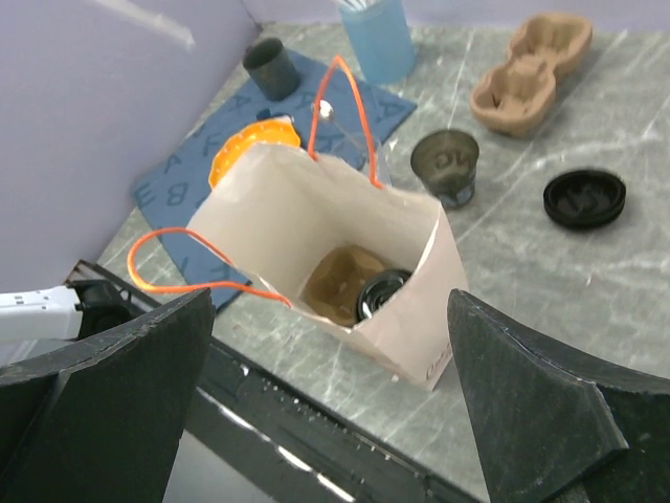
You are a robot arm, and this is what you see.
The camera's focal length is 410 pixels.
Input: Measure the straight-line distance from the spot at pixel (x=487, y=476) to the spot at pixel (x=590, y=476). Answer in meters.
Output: Around 0.050 m.
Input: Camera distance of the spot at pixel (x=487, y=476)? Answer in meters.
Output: Around 0.110 m.
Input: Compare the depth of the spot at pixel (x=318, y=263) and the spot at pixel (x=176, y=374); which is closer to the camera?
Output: The spot at pixel (x=176, y=374).
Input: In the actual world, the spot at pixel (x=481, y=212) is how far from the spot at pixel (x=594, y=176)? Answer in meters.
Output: Around 0.146 m.
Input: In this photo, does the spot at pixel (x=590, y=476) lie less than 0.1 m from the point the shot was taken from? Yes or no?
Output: Yes.
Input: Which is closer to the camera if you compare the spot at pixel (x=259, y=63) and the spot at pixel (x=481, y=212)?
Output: The spot at pixel (x=481, y=212).
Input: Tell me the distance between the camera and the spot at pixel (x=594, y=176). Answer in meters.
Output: Around 0.522 m.
